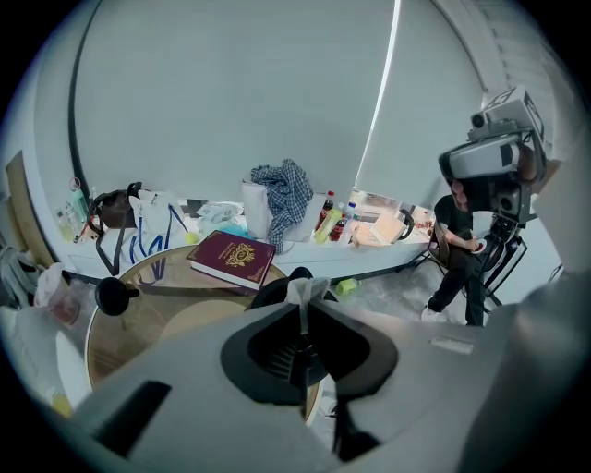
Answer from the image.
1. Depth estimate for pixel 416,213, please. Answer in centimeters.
About 123.2 cm.
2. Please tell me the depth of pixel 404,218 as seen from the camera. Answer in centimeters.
About 87.9 cm.
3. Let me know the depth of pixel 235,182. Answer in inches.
About 23.1 in.
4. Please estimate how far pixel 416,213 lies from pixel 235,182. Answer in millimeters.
About 1692 mm.
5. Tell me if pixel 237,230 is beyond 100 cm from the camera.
Nope.
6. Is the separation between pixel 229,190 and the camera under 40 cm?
Nope.
